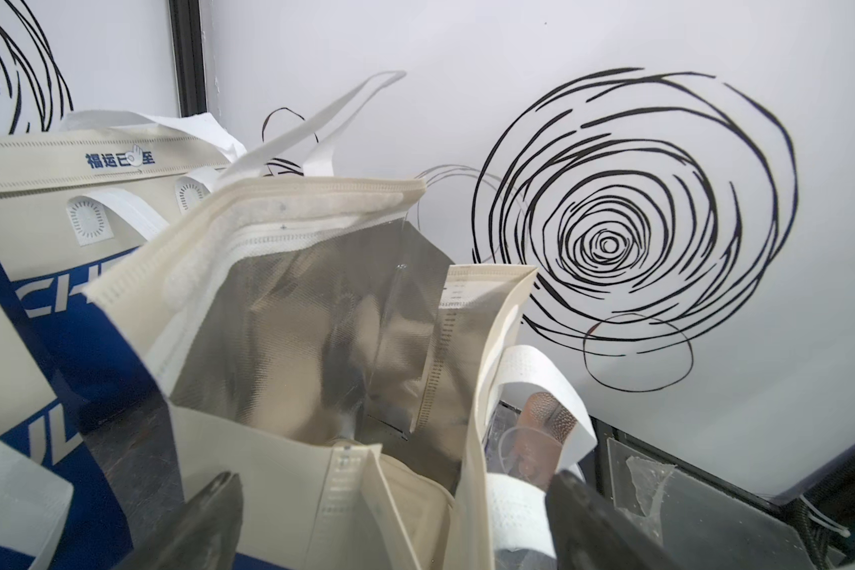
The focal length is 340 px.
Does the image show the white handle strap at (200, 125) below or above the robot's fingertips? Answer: Above.
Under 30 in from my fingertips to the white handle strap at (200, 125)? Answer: Yes.
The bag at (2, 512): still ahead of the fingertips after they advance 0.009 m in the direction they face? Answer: Yes.
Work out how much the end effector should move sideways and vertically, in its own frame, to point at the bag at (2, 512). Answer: 15.3 cm left; 4.2 cm down.
